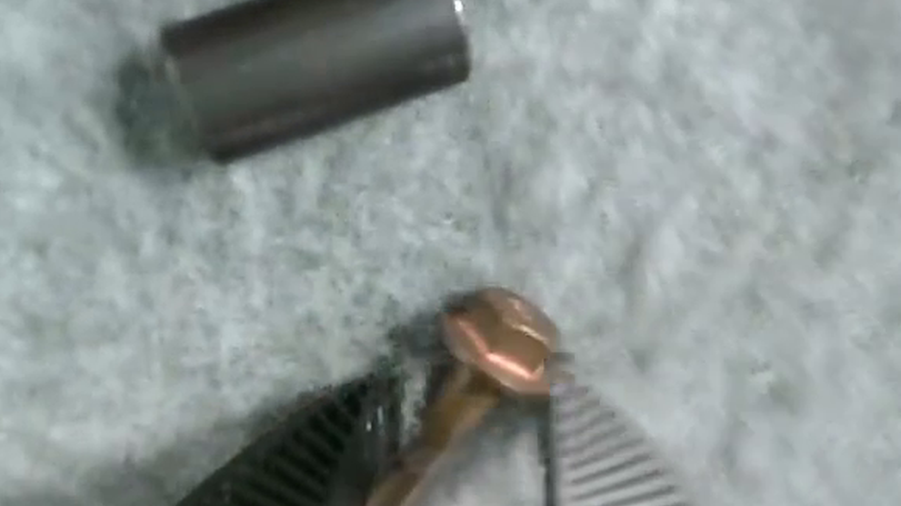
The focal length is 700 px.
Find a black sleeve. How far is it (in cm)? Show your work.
Position in the image: (319, 50)
Edge pixels: (189, 95), (462, 6)
Span in the image = √((462 - 189)² + (95 - 6)²) = 287 px
Actual span ≈ 3.5 cm
Depth = focal length · actual span / span in the image = 700 · 3.5 / 287 = 8.5 cm
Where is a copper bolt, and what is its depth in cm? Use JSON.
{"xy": [496, 340], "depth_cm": 10.6}
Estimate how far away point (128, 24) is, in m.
0.083
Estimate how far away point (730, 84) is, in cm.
10.0
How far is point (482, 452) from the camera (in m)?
0.123
